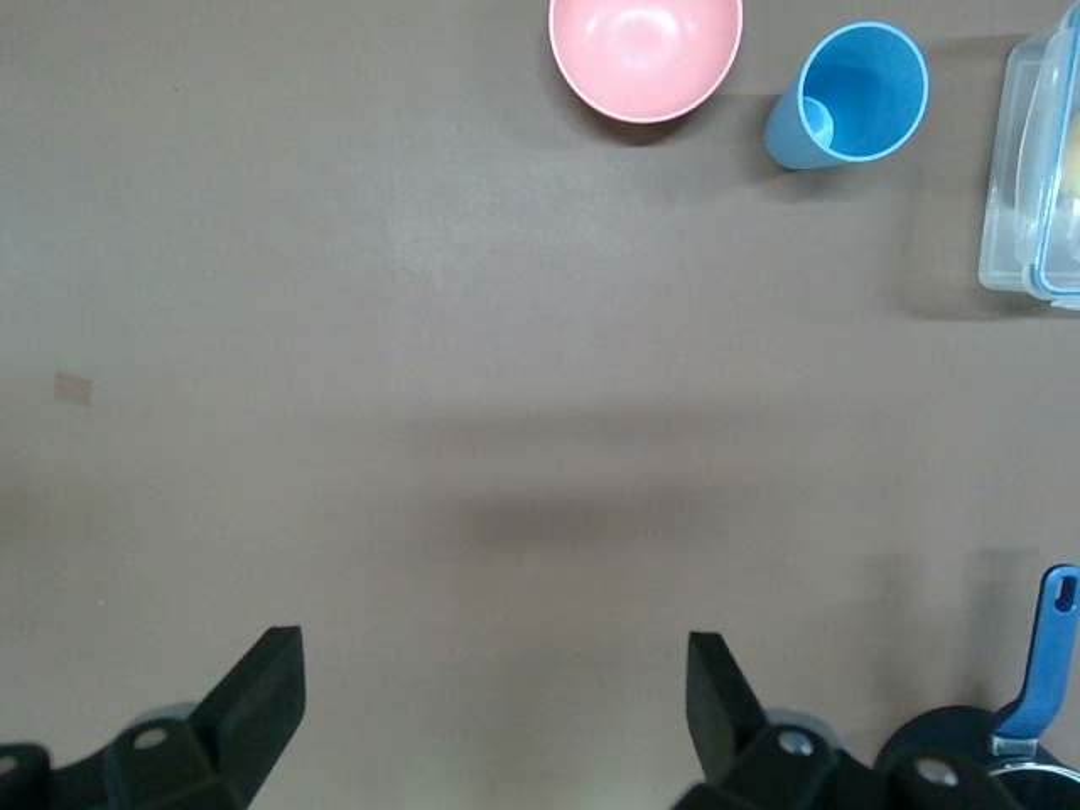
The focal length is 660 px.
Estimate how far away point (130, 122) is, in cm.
51.0
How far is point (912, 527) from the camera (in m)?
0.571
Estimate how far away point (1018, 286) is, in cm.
49.6
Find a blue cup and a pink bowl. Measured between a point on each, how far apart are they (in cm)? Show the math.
Blue cup: at (853, 105), depth ≈ 47.8 cm
Pink bowl: at (643, 59), depth ≈ 49.4 cm
Offset across the image ≈ 15.8 cm
Depth offset = 49.4 − 47.8 = 1.6 cm
Distance = √(offset across the image² + depth offset²) = √(15.8² + 1.6²) = 15.9 cm
